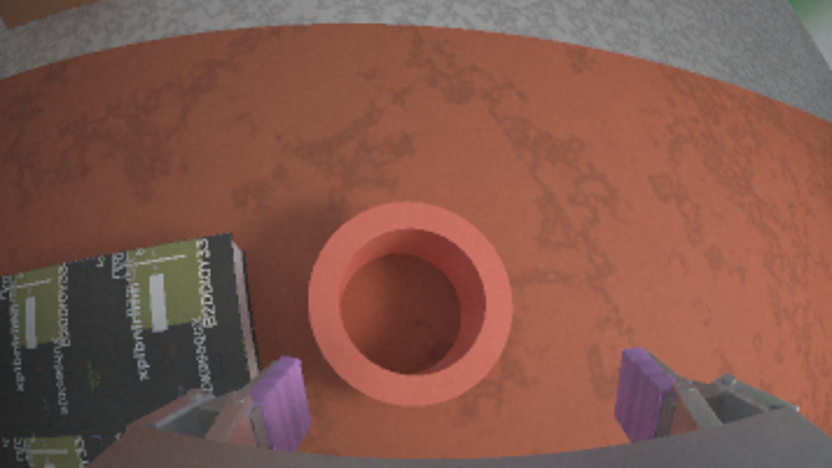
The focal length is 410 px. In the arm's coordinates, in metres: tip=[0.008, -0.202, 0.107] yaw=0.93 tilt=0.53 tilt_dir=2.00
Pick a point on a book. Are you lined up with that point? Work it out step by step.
Book: at (104, 354)
Going straight down, the gripper lands at: (422, 387)
Offset right in the image: about -0.178 m
Offset up in the image: about 0.004 m
Image right, in the arm's axes = (cos(yaw), sin(yaw)) = (cos(0.93), sin(0.93)) = (0.598, 0.802)
Image up, in the arm's axes = (-sin(yaw), cos(yaw)) = (-0.802, 0.598)
Move = offset right * image right + offset up * image up = -0.178 * (0.598, 0.802) + 0.004 * (-0.802, 0.598) = (-0.110, -0.140) m
Goal = tip + move = (0.008, -0.202) + (-0.110, -0.140) = (-0.102, -0.342) m
Distance to move = sqrt((-0.110)^2 + (-0.140)^2) = 0.178 m
Lined up (within 0.02 m)? 0.178 >= 0.02, so no
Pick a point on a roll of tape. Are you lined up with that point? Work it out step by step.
Roll of tape: at (449, 256)
Going straight down, the gripper lands at: (422, 387)
Offset right in the image: about 0.020 m
Offset up in the image: about 0.074 m
Image right, in the arm's axes = (cos(yaw), sin(yaw)) = (cos(0.93), sin(0.93)) = (0.598, 0.802)
Image up, in the arm's axes = (-sin(yaw), cos(yaw)) = (-0.802, 0.598)
Move = offset right * image right + offset up * image up = 0.020 * (0.598, 0.802) + 0.074 * (-0.802, 0.598) = (-0.047, 0.060) m
Goal = tip + move = (0.008, -0.202) + (-0.047, 0.060) = (-0.039, -0.142) m
Distance to move = sqrt((-0.047)^2 + 0.060^2) = 0.076 m
Lined up (within 0.02 m)? 0.076 >= 0.02, so no
